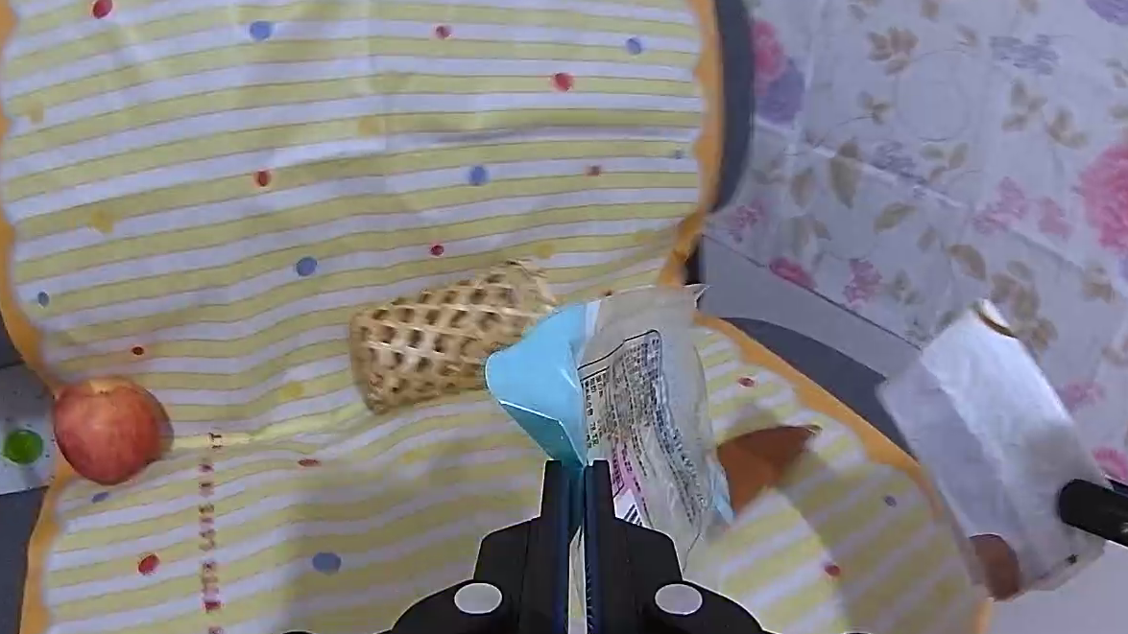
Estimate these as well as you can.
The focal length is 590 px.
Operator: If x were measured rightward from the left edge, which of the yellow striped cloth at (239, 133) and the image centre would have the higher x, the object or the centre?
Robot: the centre
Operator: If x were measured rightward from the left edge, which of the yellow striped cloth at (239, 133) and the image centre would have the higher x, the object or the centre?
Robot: the centre
